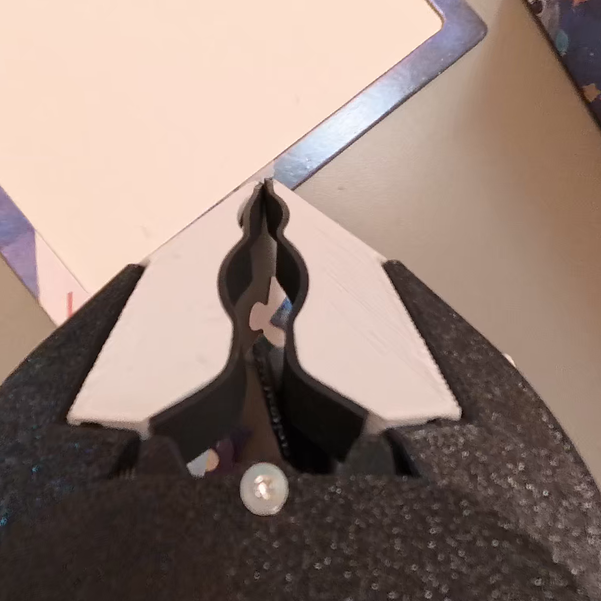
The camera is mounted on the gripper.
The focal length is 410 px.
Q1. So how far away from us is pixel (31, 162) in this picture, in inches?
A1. 5.5in

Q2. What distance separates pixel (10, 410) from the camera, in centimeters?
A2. 6.5cm

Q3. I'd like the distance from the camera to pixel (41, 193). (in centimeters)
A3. 14.2cm

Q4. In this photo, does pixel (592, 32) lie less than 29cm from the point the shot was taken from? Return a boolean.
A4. True

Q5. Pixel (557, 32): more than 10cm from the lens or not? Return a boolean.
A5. True

